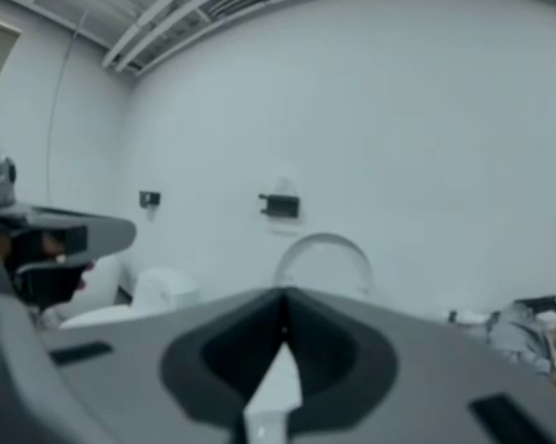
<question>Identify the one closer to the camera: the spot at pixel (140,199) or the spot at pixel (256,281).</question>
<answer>Pretty sure it's the spot at pixel (256,281).</answer>
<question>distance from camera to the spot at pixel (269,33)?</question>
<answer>37.3 inches, roughly.</answer>
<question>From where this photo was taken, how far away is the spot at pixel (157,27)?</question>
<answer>Estimated at 40.7 inches.</answer>
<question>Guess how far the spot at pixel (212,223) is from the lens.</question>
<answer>It's 44.5 inches away.</answer>
